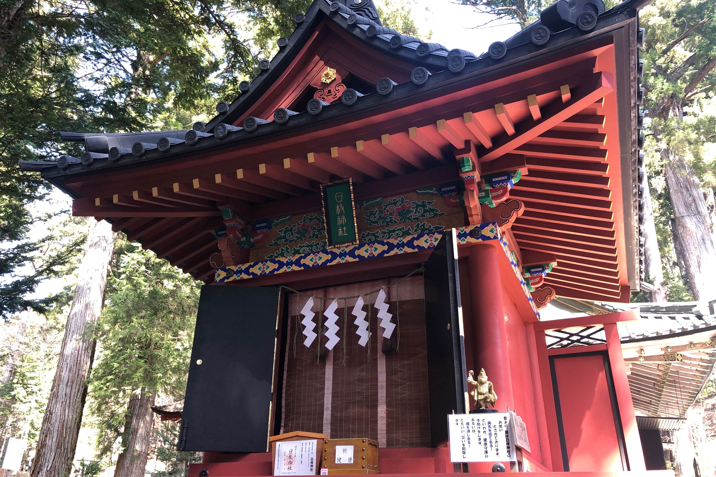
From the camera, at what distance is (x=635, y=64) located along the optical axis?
307cm

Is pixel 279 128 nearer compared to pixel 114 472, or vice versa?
pixel 279 128

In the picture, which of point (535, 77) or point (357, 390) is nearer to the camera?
point (535, 77)

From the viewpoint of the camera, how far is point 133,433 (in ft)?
38.8

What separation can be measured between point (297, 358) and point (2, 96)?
6160 millimetres

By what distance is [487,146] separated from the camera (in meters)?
3.88

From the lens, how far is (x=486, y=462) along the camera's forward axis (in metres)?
2.99

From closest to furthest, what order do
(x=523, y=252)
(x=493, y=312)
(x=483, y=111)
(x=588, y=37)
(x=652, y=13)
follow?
(x=588, y=37) → (x=483, y=111) → (x=493, y=312) → (x=523, y=252) → (x=652, y=13)

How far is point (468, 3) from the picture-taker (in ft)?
56.5

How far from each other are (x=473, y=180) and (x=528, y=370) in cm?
286

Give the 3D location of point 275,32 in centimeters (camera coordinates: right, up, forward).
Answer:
(-172, 429, 1030)

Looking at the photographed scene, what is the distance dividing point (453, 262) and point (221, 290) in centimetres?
231

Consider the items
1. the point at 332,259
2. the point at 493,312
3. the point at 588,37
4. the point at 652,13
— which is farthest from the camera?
the point at 652,13

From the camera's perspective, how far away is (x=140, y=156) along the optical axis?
4117 millimetres

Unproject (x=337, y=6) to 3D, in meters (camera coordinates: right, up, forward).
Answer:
(-0.20, 2.33, 4.96)

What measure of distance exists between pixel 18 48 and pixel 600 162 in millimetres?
8027

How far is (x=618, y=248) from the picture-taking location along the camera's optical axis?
5324 mm

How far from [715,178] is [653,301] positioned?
4071mm

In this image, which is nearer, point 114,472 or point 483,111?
point 483,111

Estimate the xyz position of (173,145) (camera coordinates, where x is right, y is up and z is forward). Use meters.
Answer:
(-1.51, 0.76, 4.06)

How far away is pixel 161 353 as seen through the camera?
11.6 meters

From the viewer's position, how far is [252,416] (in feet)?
14.1

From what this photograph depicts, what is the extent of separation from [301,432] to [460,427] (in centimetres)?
147
